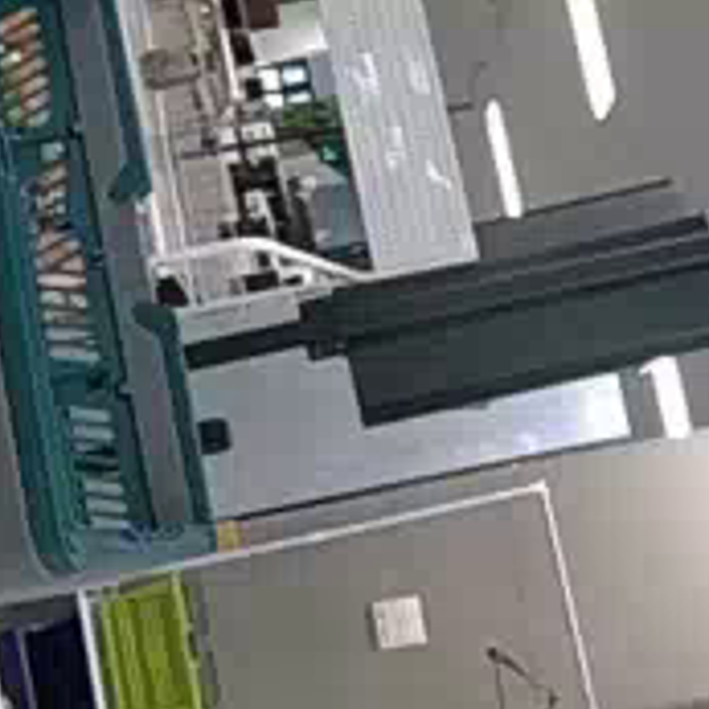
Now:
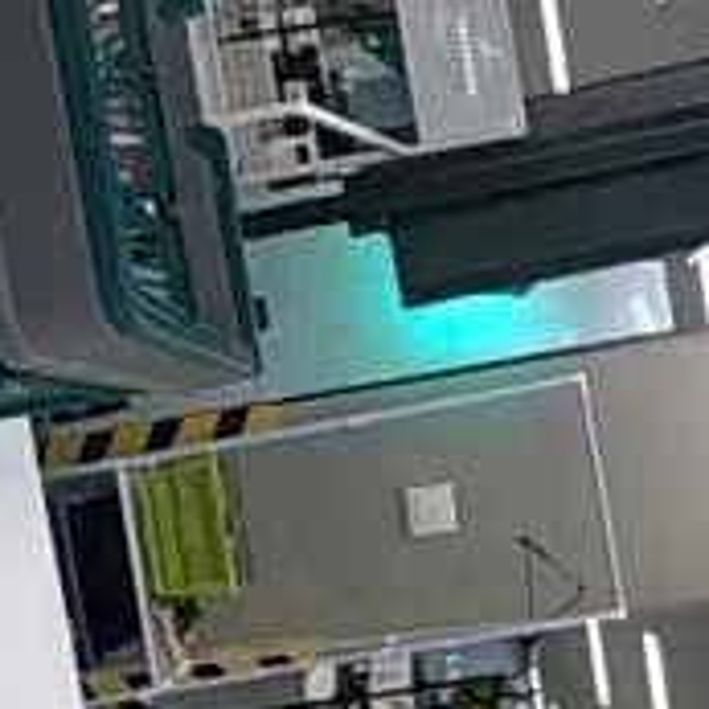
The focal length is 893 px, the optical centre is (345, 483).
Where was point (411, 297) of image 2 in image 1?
[371, 416]
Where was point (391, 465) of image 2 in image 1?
[357, 580]
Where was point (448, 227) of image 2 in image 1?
[409, 345]
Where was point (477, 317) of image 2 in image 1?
[439, 430]
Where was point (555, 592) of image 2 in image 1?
[527, 702]
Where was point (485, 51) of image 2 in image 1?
[434, 180]
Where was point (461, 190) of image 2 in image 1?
[415, 315]
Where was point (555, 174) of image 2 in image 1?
[502, 298]
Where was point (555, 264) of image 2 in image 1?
[512, 380]
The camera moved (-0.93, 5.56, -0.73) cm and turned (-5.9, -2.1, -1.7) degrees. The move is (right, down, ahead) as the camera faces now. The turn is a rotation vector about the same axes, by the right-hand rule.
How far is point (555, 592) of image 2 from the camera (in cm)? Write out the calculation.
In image 1: (527, 702)
Lens distortion: small
Without the rotation = (527, 702) rotated by (5.9, 2.1, 1.7) degrees = (552, 614)
Parallax in y = 614 - 592 = 22 px
Pixels from centre = 614 - 483 = 131 px
Depth = (focal length · move down - pixels from centre · move ahead) / parallax = (893 · 5.56 - 131 · (-0.73)) / 22 = (4965.08 - (-95.63)) / 22 = 5060.71 / 22 = 230.0 cm
